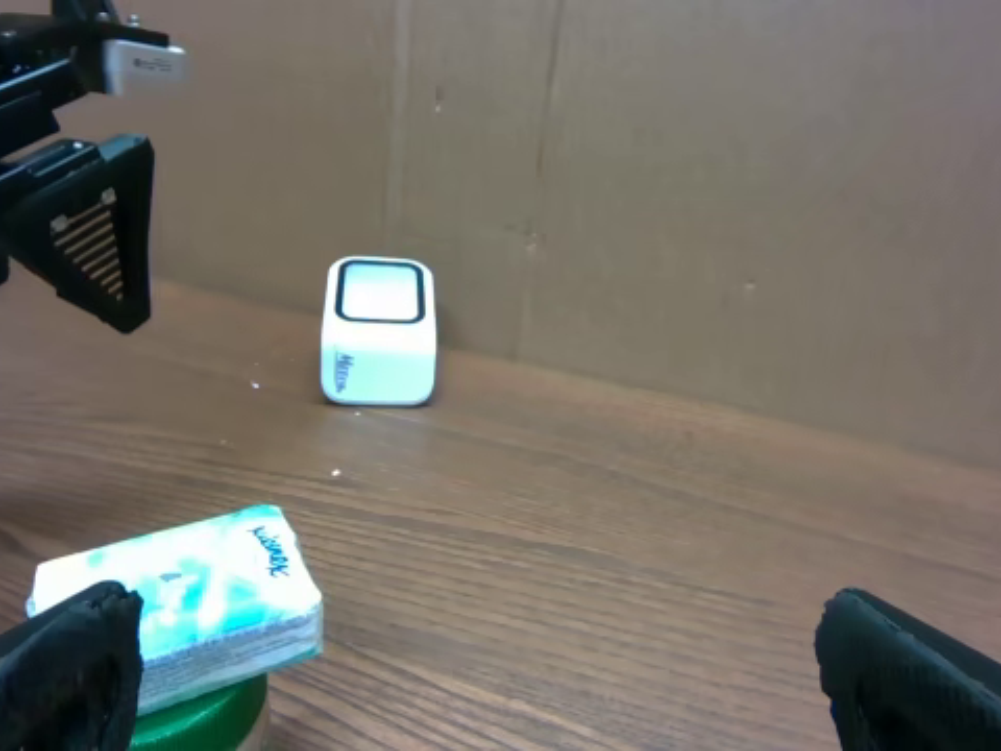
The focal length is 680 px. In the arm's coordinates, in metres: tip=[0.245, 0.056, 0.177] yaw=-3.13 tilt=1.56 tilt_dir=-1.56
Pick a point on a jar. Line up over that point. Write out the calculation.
Jar: at (217, 720)
Spot straight below the gripper: below the picture
Gap right in the picture ≈ -0.067 m
Gap up in the picture ≈ 0.058 m
Picture right, in the arm's axes = (cos(yaw), sin(yaw)) = (cos(-3.13), sin(-3.13)) = (-1.000, -0.012)
Picture up, in the arm's axes = (-sin(yaw), cos(yaw)) = (0.012, -1.000)
Move = gap right * picture right + gap up * picture up = -0.067 * (-1.000, -0.012) + 0.058 * (0.012, -1.000) = (0.068, -0.057) m
New position = tip + move = (0.245, 0.056) + (0.068, -0.057) = (0.313, -0.001) m
Length of the move = sqrt(0.068^2 + (-0.057)^2) = 0.089 m
Lined up to begin with (within 0.02 m)? 0.089 >= 0.02, so no
